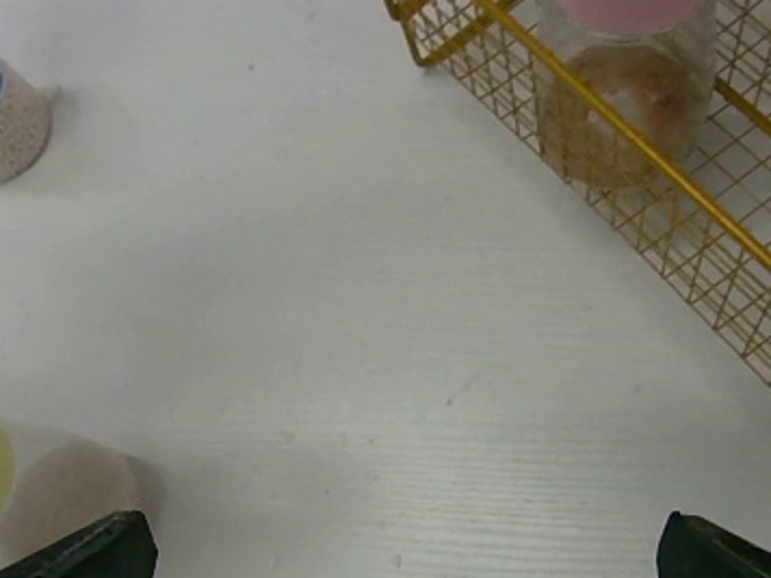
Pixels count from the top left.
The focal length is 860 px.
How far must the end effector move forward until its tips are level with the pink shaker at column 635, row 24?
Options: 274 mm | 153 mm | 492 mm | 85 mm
153 mm
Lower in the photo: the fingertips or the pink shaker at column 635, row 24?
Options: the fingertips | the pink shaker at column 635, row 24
the fingertips
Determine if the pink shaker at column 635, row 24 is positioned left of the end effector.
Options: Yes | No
No
